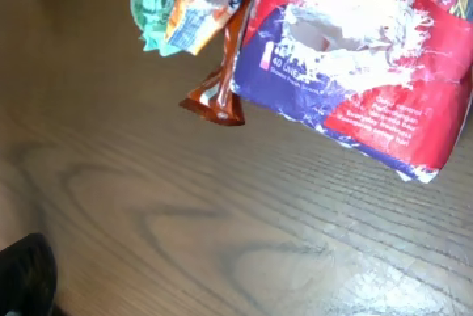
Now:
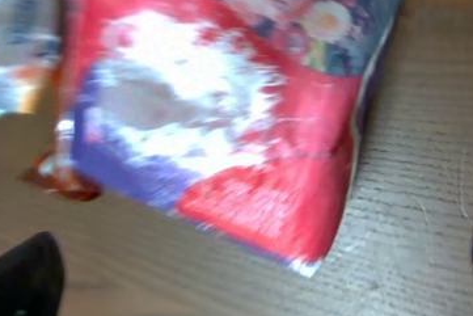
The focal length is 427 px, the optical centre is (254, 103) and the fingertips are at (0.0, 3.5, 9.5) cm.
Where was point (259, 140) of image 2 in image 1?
[408, 64]
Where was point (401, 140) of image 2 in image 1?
out of view
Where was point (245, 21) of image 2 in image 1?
out of view
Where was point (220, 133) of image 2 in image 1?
[383, 55]
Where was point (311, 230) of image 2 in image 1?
[434, 143]
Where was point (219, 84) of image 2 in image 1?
[386, 21]
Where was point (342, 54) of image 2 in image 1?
out of view
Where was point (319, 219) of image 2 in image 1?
[441, 135]
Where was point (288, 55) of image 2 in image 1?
[439, 5]
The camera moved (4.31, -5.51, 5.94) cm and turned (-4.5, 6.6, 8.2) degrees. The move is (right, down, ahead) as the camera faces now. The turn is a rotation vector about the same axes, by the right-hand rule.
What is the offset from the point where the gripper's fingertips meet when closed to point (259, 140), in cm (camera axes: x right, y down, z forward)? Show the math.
Same point in image 1: (408, 64)
Lens distortion: small
With the camera's turn undone = (408, 64) rotated by (4.5, -6.6, -8.2) degrees = (347, 14)
Shift in y = 14 - 140 = -126 px
Pixels from centre = 14 - 103 = -89 px
Depth = (focal length * move down - pixels from centre * move ahead) / shift = (427 * (-5.51) - (-89) * 5.94) / (-126) = (-2352.77 - (-528.66)) / (-126) = -1824.11 / (-126) = 14.5 cm
Right of the camera = (x - centre x) * depth / focal length = (259 - 254) * 14.5 / 427 = 0.2 cm
Down from the camera = (y - centre y) * depth / focal length = (140 - 103) * 14.5 / 427 = 1.3 cm
From the fingertips = (right, down, depth) - fingertips = (0.2, 1.3, 14.5) - (0.0, 3.5, 9.5) = (0.2, -2.2, 5.0) cm
Between the fingers? no
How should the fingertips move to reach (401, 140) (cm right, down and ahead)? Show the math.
Same point in image 1: out of view, so can't triangulate
Depth ≈ 18.8 cm
Right of the camera = (x - centre x) * depth / focal length = (401 - 254) * 18.8 / 427 = 6.5 cm
Down from the camera = (y - centre y) * depth / focal length = (140 - 103) * 18.8 / 427 = 1.6 cm
From the fingertips = (right, down, depth) - fingertips = (6.5, 1.6, 18.8) - (0.0, 3.5, 9.5) = (6.5, -1.9, 9.3) cm
Between the fingers? no
